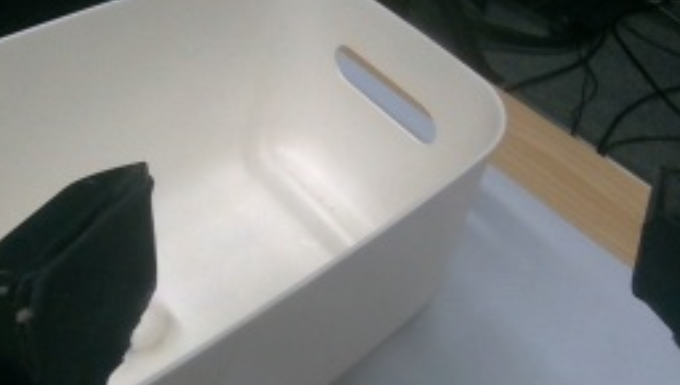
The point at <490, 115> is at a depth of 25.2cm.
The camera sees the point at <256, 104> at a depth of 38.4cm.
From the lens, the point at <471, 189> is about 24.7cm away.
The camera's distance to the point at <81, 99> comes out to 30.2cm.
The estimated depth of the point at <333, 123> from the camera is 36.5cm.
